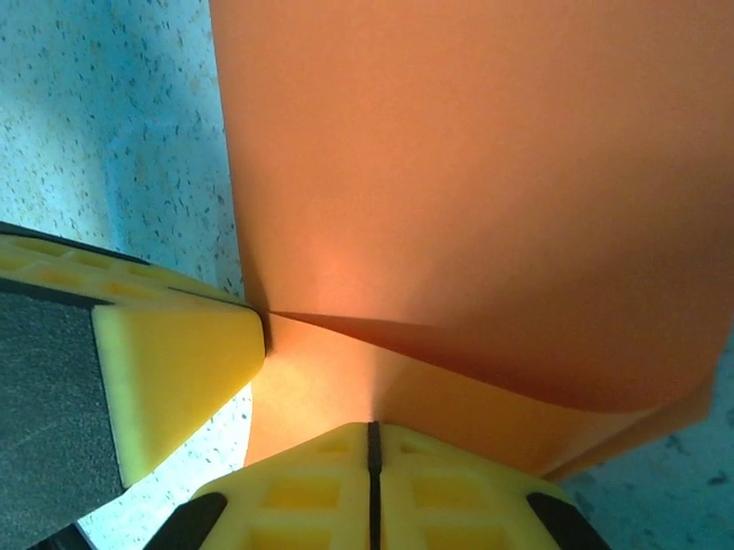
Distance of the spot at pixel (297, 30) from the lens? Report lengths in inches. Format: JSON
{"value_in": 3.3}

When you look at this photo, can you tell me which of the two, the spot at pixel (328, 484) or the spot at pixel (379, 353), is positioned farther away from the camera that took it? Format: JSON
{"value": "spot at pixel (379, 353)"}

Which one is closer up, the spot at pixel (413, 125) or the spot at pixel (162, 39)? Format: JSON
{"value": "spot at pixel (413, 125)"}

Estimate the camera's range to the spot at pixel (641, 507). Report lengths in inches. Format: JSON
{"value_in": 2.5}

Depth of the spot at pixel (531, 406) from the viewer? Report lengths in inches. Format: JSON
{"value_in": 2.8}

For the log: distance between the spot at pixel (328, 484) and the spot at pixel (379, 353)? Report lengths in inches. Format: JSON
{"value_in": 1.1}

